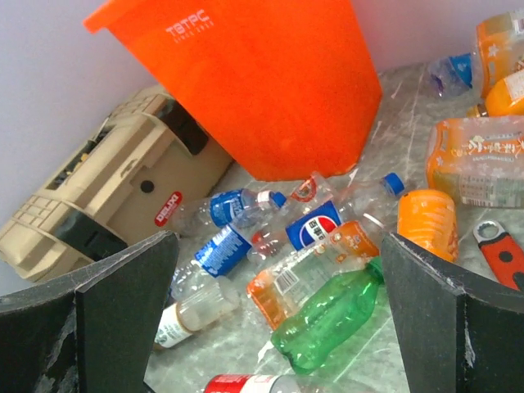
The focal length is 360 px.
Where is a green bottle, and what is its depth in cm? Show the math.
Pixel: (335, 313)
Endpoints: (317, 292), (353, 332)
Apparent span = sqrt((353 - 317)^2 + (332 - 292)^2) = 54 px
True span: about 5.8 cm
Distance = focal length * true span / apparent span = 360 * 5.8 / 54 = 38.7 cm
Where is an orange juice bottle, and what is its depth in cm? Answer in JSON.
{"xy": [506, 161], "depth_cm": 40.0}
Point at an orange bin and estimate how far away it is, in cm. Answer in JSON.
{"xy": [263, 65], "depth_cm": 45.0}
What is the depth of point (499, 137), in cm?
42.6
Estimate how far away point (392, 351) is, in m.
0.375
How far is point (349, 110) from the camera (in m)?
0.567
